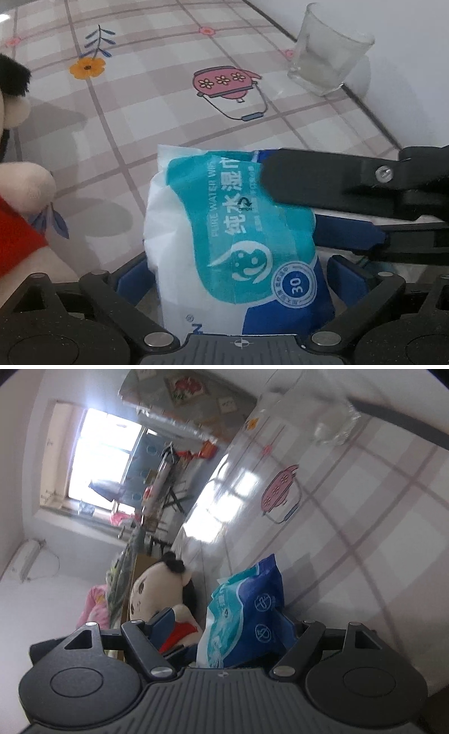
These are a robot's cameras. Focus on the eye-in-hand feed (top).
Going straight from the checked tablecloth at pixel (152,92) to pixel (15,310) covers 195mm.
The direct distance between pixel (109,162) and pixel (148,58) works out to 124mm.
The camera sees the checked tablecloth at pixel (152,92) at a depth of 223mm.
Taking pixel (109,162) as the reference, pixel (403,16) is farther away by 35mm.
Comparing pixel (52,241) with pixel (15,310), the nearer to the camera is pixel (15,310).
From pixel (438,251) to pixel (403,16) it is 244mm.
